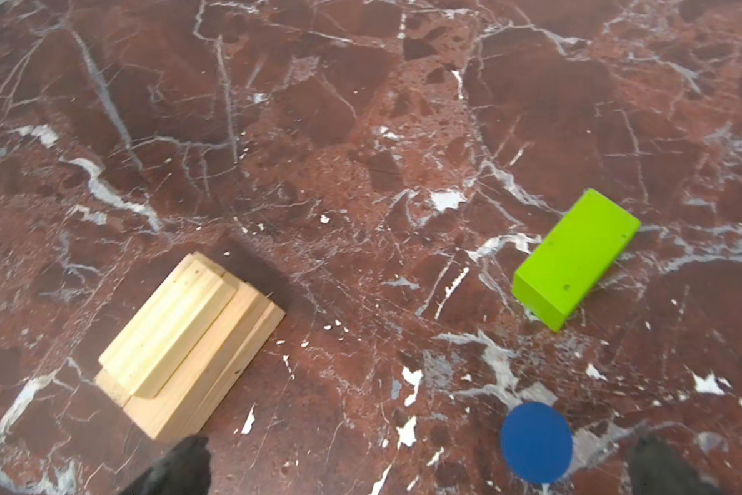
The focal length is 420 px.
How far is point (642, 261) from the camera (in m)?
0.229
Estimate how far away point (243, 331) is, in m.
0.220
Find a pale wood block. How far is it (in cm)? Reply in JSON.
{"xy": [149, 348], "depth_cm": 19.8}
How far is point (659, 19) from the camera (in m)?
0.307
